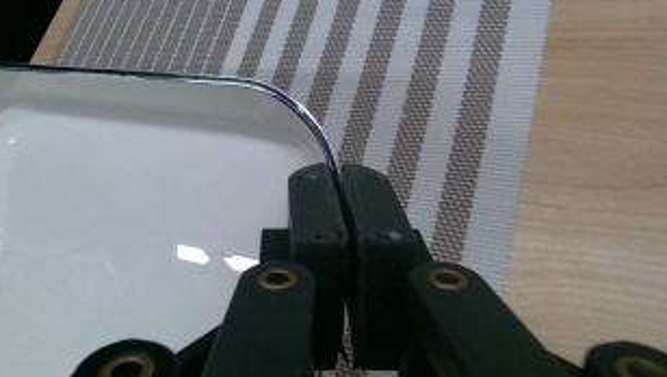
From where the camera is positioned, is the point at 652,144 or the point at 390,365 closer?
the point at 390,365

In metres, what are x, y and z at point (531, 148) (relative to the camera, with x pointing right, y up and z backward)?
(0.070, 0.014, -0.173)

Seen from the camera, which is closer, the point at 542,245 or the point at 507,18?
the point at 542,245

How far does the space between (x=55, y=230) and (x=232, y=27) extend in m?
0.14

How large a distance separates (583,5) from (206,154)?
0.15m

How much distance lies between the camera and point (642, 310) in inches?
5.72

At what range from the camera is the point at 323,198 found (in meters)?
0.09

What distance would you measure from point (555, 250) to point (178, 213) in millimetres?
123

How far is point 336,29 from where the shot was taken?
0.23 metres

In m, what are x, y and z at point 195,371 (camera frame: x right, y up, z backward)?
(-0.018, -0.024, -0.062)

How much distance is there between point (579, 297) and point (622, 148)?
0.172 feet

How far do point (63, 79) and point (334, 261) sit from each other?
12.5 cm

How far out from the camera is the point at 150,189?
156 mm

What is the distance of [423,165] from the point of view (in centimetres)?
18.4

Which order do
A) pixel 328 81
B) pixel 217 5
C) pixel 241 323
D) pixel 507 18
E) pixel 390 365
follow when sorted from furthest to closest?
pixel 217 5 > pixel 328 81 > pixel 507 18 > pixel 390 365 > pixel 241 323

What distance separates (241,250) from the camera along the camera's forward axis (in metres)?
0.14

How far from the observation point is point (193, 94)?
134 mm

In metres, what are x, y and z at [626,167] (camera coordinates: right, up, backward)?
(0.095, 0.007, -0.160)

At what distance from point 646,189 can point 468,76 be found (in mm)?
72

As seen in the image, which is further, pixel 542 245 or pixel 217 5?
pixel 217 5

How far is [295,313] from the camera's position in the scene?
0.06 meters

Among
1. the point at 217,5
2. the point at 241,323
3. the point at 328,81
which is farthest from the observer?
the point at 217,5

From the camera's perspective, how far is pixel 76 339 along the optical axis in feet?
0.51
